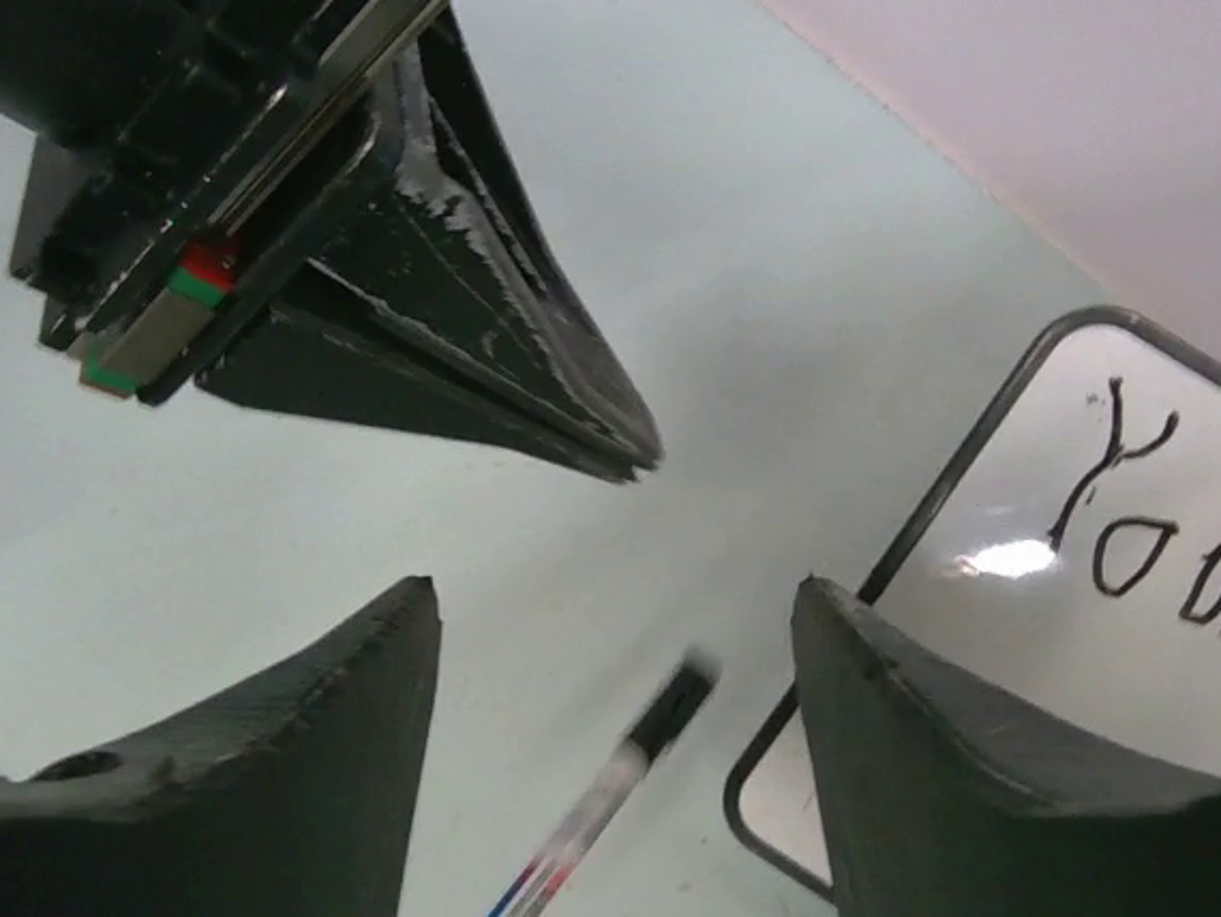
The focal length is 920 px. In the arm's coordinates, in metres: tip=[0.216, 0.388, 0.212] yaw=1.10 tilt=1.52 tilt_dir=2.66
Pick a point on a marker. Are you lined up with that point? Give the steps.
Marker: at (650, 740)
Spot straight below the gripper: (475, 883)
Gap right in the picture: about 0.061 m
Gap up in the picture: about 0.055 m
Picture right, in the arm's axes = (cos(yaw), sin(yaw)) = (cos(1.10), sin(1.10)) = (0.454, 0.891)
Picture up, in the arm's axes = (-sin(yaw), cos(yaw)) = (-0.891, 0.454)
Move = gap right * picture right + gap up * picture up = 0.061 * (0.454, 0.891) + 0.055 * (-0.891, 0.454) = (-0.021, 0.079) m
New position = tip + move = (0.216, 0.388) + (-0.021, 0.079) = (0.195, 0.467) m
Length of the move = sqrt((-0.021)^2 + 0.079^2) = 0.082 m
Lined up (within 0.02 m)? 0.082 >= 0.02, so no
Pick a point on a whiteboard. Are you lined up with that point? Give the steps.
Whiteboard: at (1166, 562)
Spot straight below the gripper: (475, 883)
Gap right in the picture: about 0.186 m
Gap up in the picture: about 0.072 m
Picture right, in the arm's axes = (cos(yaw), sin(yaw)) = (cos(1.10), sin(1.10)) = (0.454, 0.891)
Picture up, in the arm's axes = (-sin(yaw), cos(yaw)) = (-0.891, 0.454)
Move = gap right * picture right + gap up * picture up = 0.186 * (0.454, 0.891) + 0.072 * (-0.891, 0.454) = (0.020, 0.198) m
New position = tip + move = (0.216, 0.388) + (0.020, 0.198) = (0.236, 0.586) m
Length of the move = sqrt(0.020^2 + 0.198^2) = 0.199 m
Lined up (within 0.02 m)? 0.199 >= 0.02, so no
